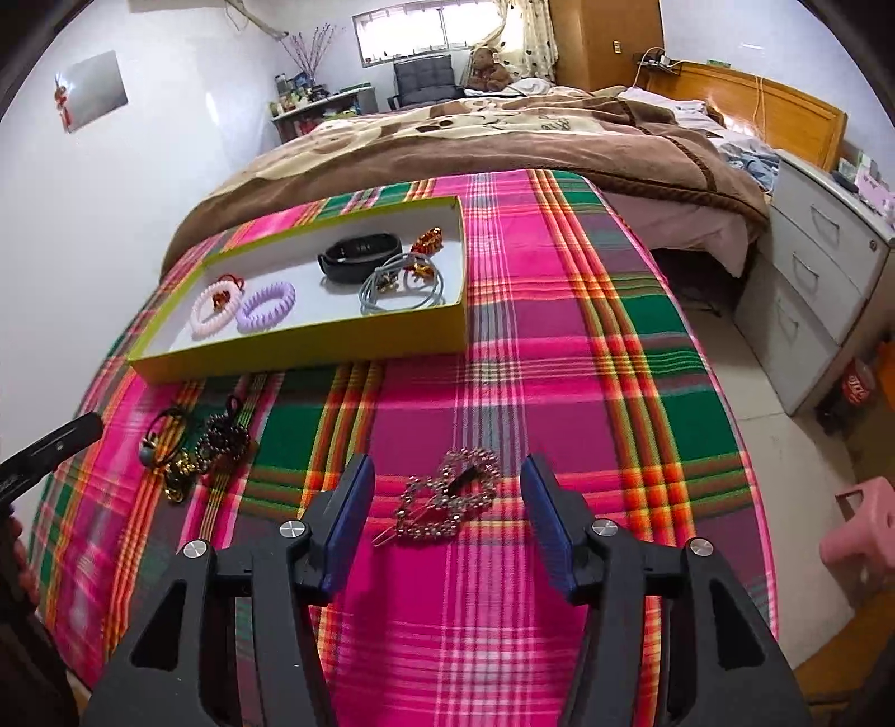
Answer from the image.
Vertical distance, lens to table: 14 cm.
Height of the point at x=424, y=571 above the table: 0 cm.
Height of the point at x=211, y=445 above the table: 2 cm.
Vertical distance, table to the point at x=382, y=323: 3 cm.
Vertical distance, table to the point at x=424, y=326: 2 cm.
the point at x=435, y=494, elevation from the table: 0 cm.
